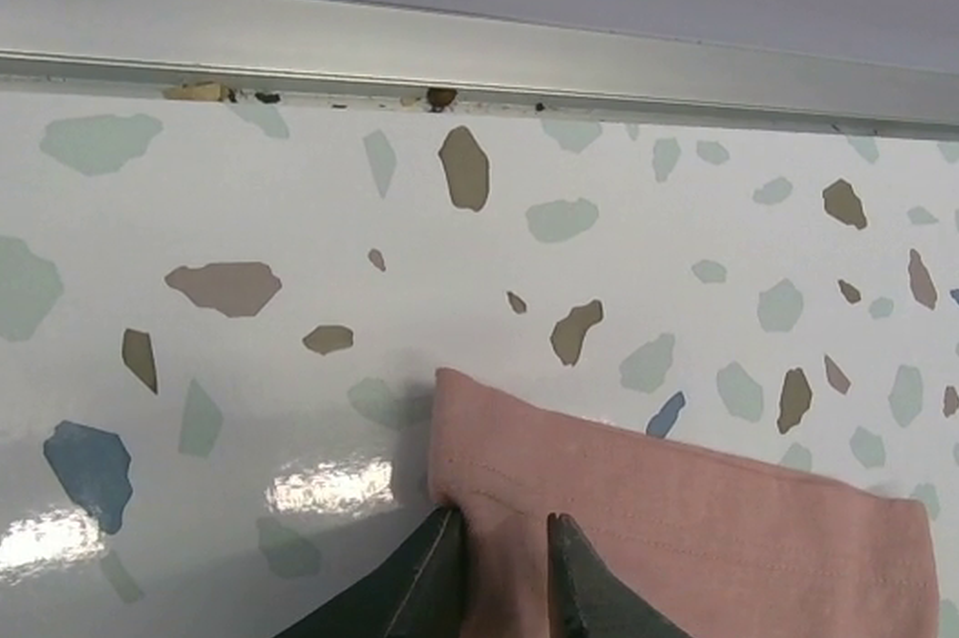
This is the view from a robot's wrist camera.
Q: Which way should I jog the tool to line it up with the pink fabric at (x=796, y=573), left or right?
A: right
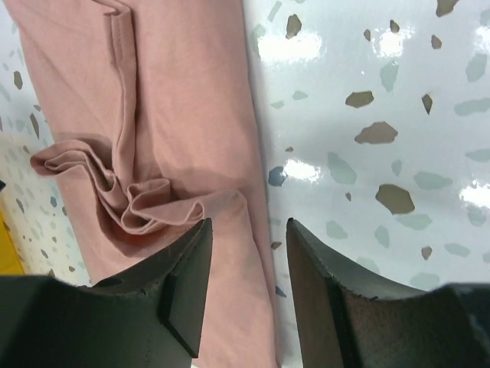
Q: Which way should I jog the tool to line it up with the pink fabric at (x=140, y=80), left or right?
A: left
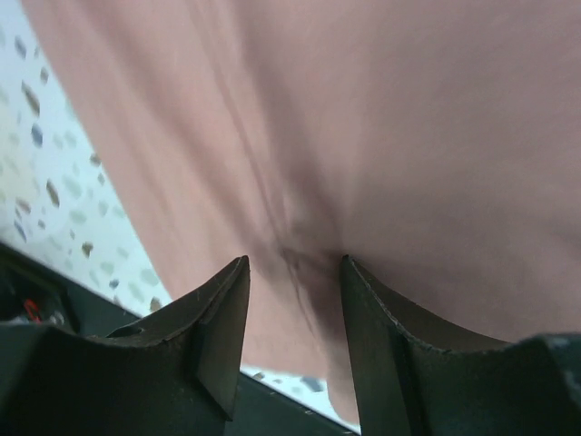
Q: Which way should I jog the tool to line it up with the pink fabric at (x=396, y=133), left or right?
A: right
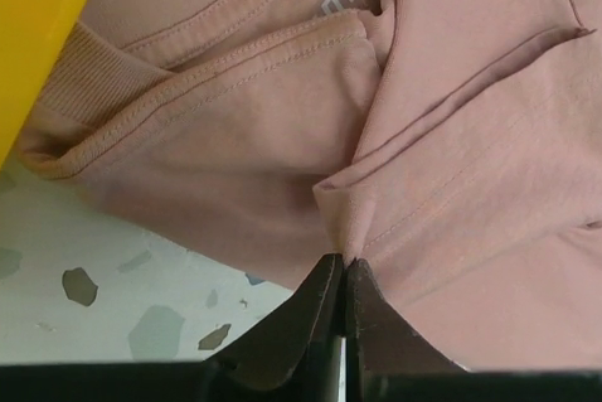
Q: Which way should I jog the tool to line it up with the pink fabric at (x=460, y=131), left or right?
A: right
